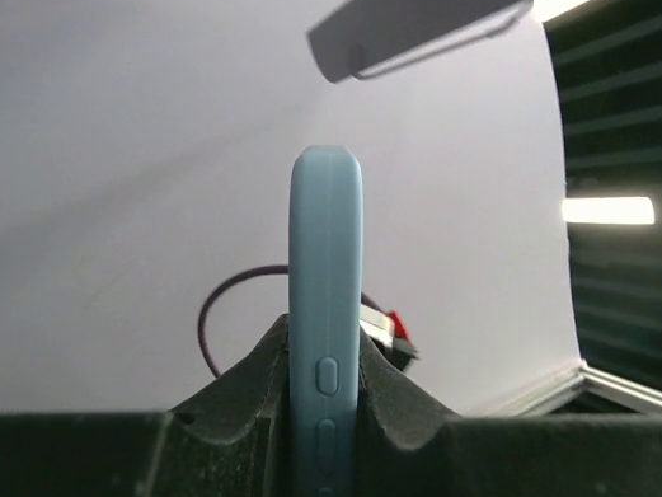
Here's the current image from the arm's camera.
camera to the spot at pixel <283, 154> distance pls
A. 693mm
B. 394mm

A

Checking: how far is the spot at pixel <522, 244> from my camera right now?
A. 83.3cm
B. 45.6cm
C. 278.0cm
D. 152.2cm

A

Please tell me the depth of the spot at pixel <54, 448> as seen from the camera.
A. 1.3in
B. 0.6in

A

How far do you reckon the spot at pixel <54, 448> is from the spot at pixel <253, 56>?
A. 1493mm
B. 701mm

B

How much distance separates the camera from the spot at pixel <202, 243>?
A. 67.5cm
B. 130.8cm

A

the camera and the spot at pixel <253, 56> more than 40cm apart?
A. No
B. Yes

B

